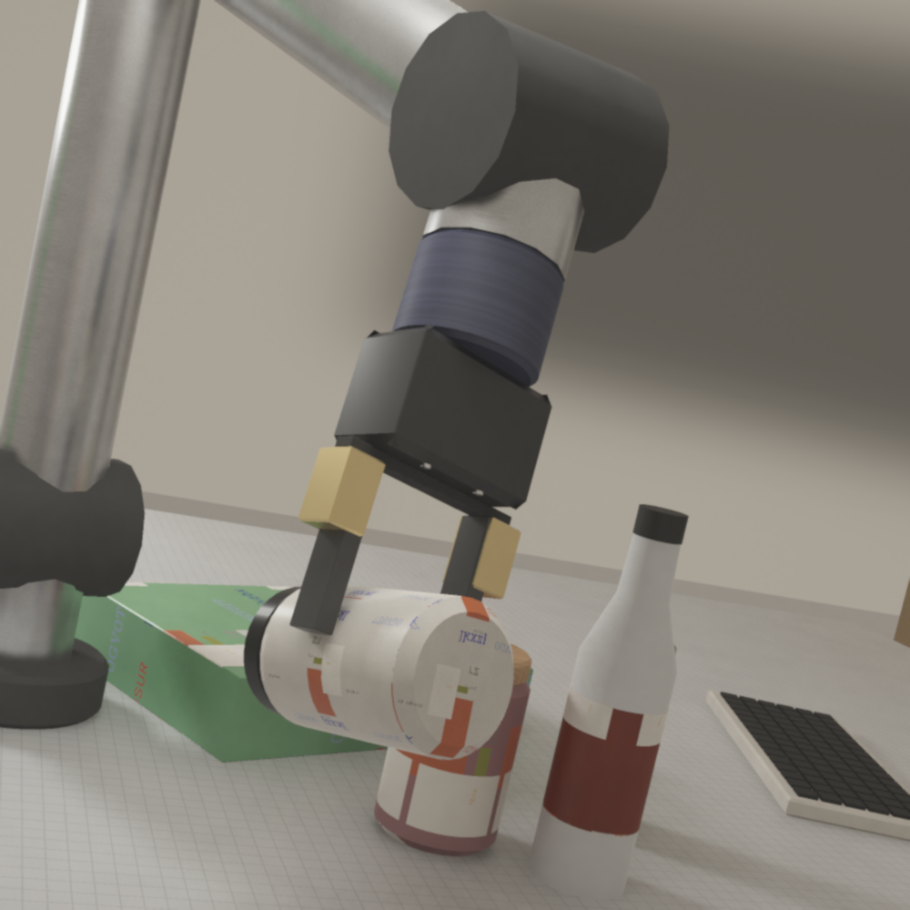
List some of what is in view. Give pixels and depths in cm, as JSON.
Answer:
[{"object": "jar", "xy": [387, 670], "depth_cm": 54.1}]

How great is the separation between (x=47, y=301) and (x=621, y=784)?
0.46 metres

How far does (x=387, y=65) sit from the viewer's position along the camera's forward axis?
682 millimetres

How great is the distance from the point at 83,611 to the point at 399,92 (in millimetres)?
528

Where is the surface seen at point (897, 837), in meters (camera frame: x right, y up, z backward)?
(0.340, -0.294, -1.032)

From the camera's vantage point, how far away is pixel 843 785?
1.08 meters

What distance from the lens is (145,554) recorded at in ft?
4.69

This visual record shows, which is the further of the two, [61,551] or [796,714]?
[796,714]

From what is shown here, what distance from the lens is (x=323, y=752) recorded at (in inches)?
36.74

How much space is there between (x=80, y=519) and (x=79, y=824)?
0.21 m

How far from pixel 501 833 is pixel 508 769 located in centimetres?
7.0

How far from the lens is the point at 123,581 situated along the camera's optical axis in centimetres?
90.1

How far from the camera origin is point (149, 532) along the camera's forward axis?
5.069ft

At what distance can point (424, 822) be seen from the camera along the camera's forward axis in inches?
31.41

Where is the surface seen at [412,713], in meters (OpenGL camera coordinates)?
(-0.017, -0.104, -0.538)

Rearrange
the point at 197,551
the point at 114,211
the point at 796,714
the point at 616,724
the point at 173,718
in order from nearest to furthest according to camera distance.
the point at 616,724 → the point at 114,211 → the point at 173,718 → the point at 796,714 → the point at 197,551

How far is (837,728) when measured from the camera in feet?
4.17

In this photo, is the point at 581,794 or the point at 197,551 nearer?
the point at 581,794
